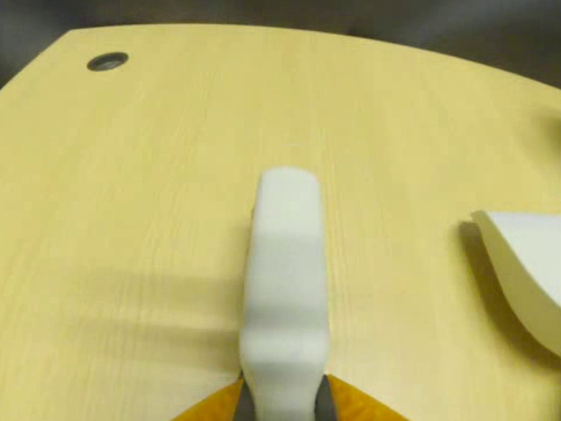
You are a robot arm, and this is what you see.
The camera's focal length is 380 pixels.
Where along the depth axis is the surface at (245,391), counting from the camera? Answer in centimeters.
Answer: Estimated at 12.8 cm.
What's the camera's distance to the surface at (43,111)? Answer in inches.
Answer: It's roughly 13.2 in from the lens.
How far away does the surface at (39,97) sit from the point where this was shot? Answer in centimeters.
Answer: It's roughly 35.3 cm from the lens.
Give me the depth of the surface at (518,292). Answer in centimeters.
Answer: Around 20.0 cm.
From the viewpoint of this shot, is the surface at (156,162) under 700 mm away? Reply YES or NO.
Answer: YES
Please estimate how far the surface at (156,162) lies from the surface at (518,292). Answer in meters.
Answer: Around 0.301 m, point to point.
